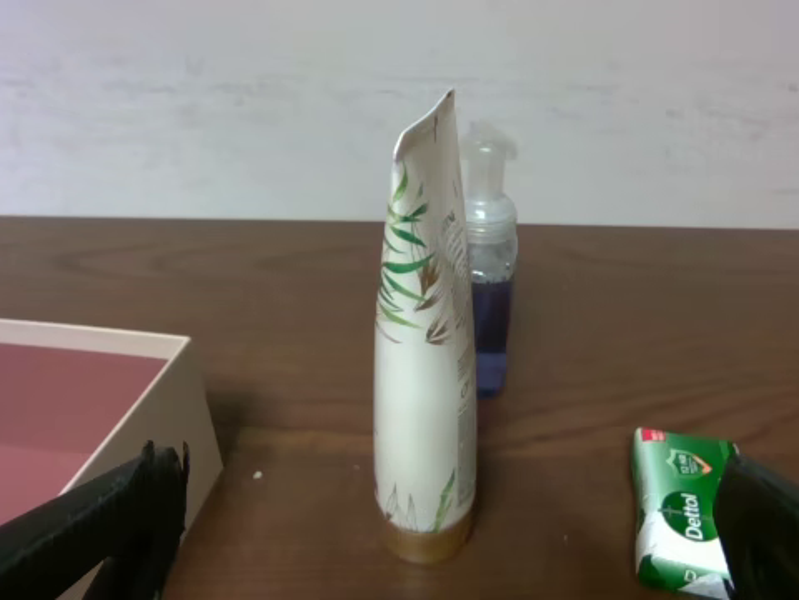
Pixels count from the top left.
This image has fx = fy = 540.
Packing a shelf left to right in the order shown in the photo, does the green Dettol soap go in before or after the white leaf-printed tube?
after
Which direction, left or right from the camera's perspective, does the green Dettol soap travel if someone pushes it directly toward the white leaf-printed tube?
left
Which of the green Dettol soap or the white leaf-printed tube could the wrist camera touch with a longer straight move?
the green Dettol soap
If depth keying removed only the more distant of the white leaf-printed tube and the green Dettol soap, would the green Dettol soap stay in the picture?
no
